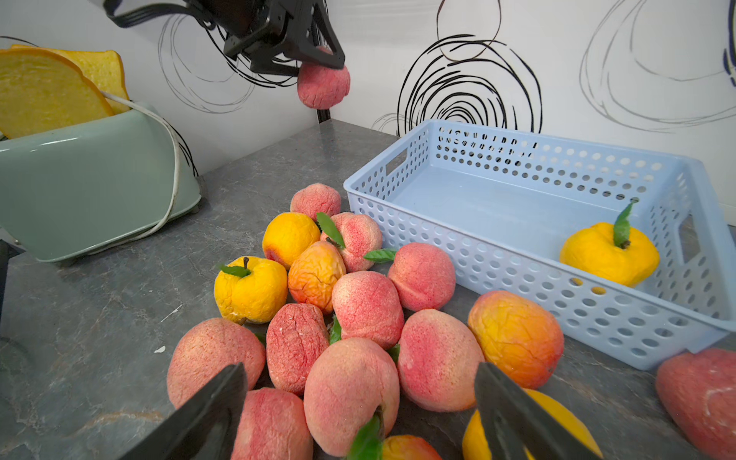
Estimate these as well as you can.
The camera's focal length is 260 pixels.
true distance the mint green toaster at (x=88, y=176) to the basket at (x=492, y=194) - 584 mm.
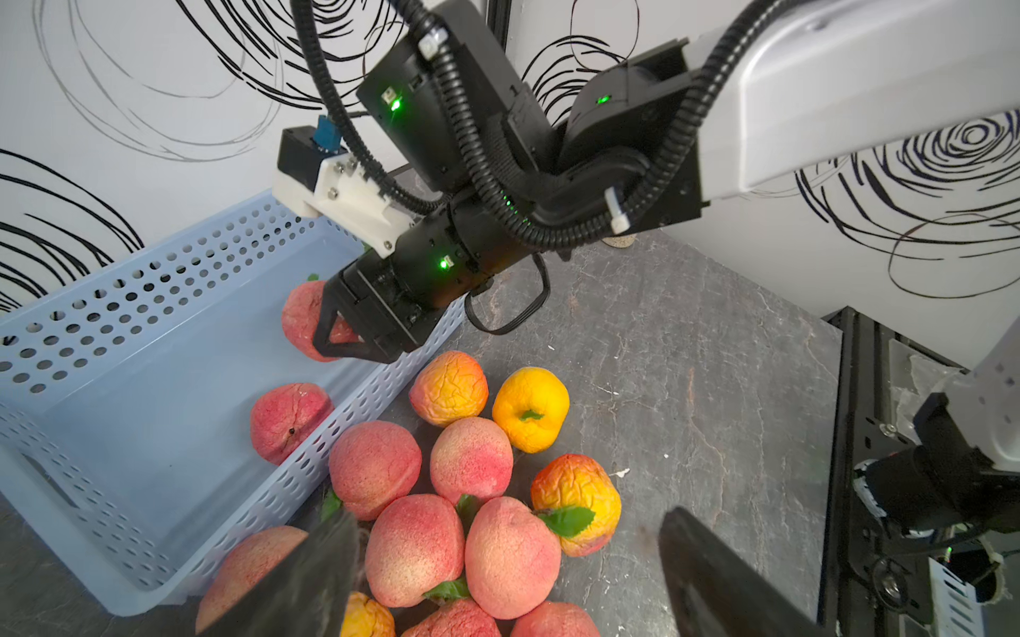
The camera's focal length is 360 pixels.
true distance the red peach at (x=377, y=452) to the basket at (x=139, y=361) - 272 mm.
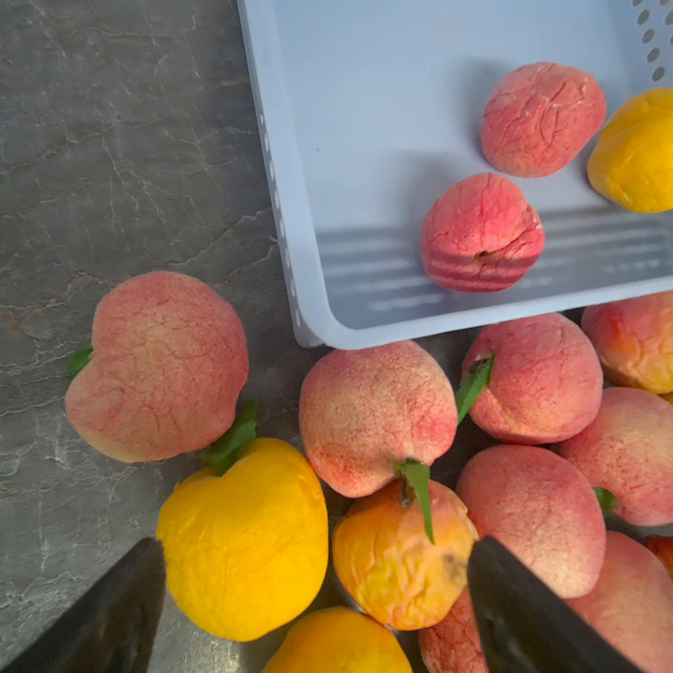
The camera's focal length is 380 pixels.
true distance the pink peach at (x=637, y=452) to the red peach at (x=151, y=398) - 234 mm.
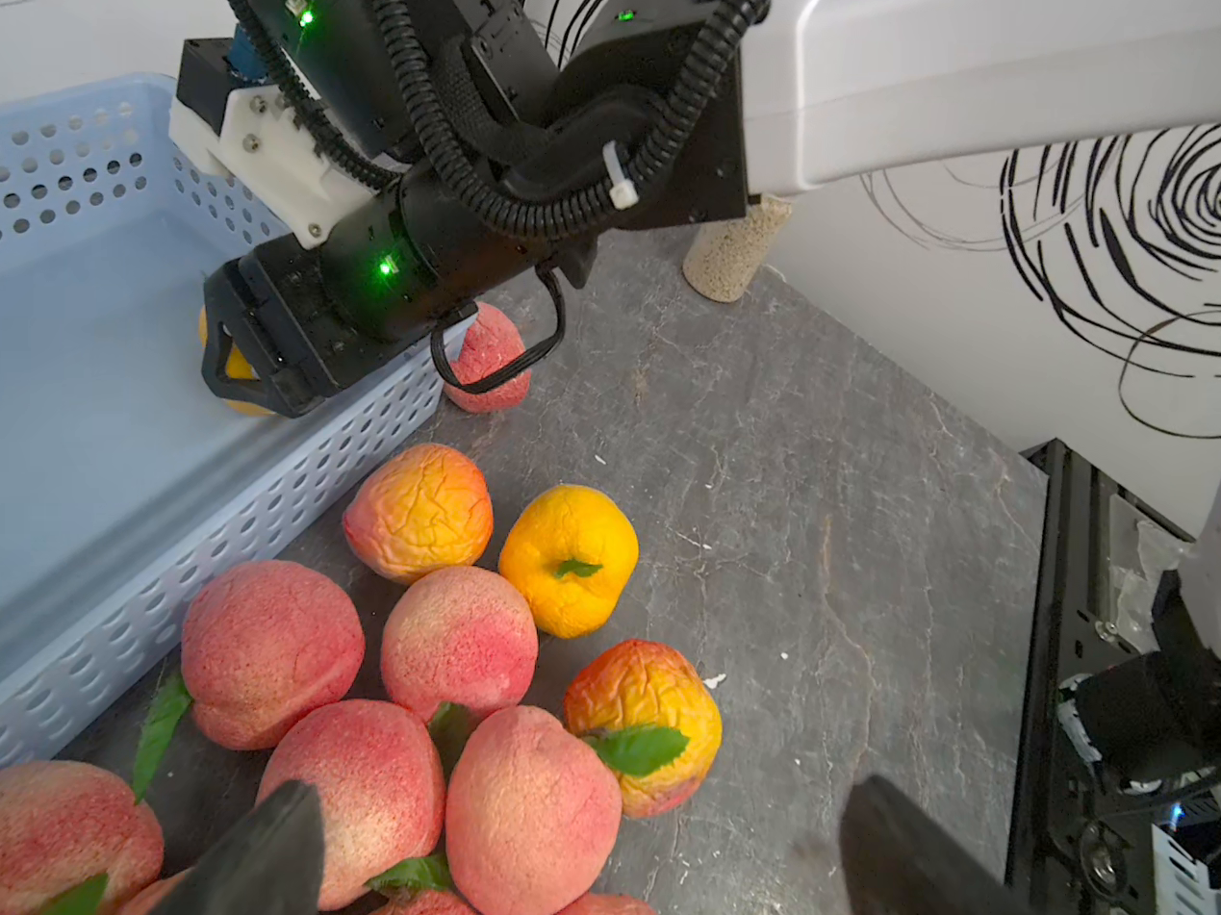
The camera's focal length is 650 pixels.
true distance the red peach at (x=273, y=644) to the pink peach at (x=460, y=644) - 71 mm.
